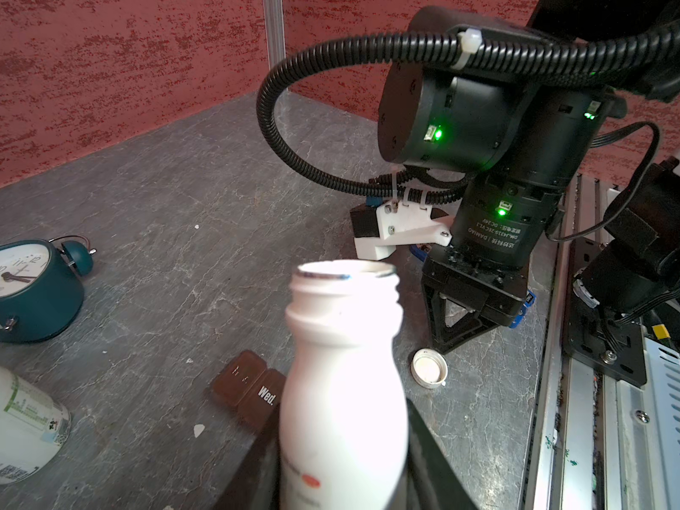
(1) If this photo were flipped top-to-bottom, which side of the small white bottle located at (4, 427) would the white cap located at (429, 367) be on: left or right?
Solution: Right
(2) If the arm must approach the small white bottle located at (4, 427) from the side without crossing over the white cap located at (429, 367) in the image, should it come from the left or right?
Solution: Left
